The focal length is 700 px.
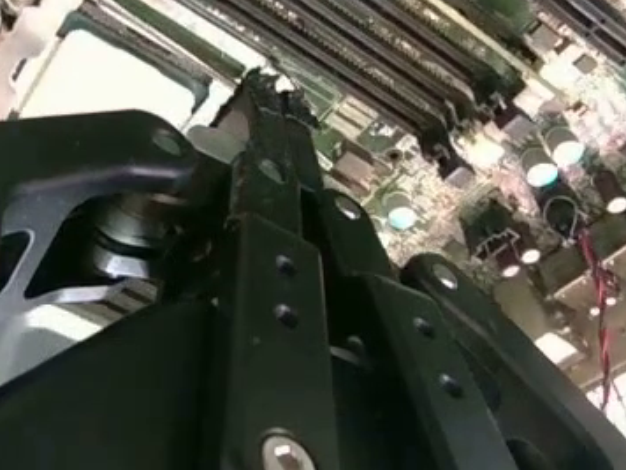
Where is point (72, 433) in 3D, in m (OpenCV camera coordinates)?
(-0.022, 0.018, 0.063)

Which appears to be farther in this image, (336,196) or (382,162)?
(382,162)

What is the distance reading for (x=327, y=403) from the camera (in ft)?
0.246

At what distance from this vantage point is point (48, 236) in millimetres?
93

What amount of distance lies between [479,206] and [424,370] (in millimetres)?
145

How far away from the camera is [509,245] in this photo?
0.227m

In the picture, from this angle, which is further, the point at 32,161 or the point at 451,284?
the point at 451,284

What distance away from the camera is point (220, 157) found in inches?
4.92

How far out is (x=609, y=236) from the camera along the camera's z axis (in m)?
0.223

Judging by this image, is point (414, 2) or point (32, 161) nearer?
point (32, 161)

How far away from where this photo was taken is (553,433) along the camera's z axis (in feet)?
0.331

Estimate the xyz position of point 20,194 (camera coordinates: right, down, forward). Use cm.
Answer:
(-3.6, -0.5, 8.2)

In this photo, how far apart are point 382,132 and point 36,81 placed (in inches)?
3.85

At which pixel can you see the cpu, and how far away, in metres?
[97,76], 0.176 metres

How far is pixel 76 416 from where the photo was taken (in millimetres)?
65

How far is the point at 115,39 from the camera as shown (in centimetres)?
17.2

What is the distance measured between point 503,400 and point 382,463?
0.107ft

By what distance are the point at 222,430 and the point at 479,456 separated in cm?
2.9
